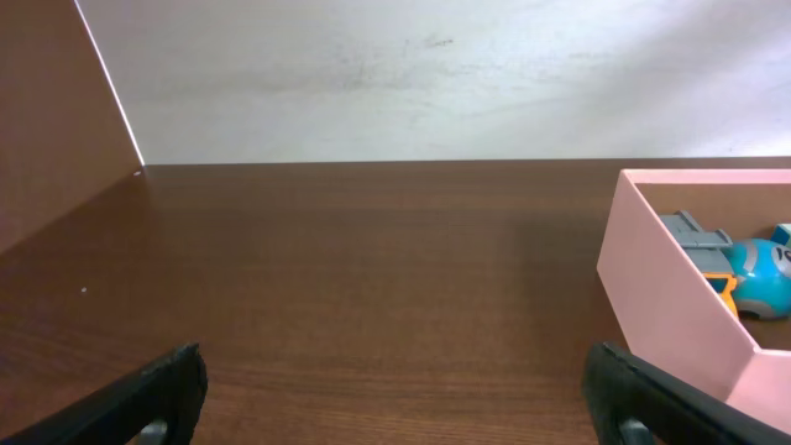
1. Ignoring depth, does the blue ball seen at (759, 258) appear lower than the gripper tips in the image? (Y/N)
N.
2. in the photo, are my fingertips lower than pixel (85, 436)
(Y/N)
N.
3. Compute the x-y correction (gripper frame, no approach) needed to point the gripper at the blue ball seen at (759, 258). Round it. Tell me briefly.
You'd move 26 centimeters right and 8 centimeters down.
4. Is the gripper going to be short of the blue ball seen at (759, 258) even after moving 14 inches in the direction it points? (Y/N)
N
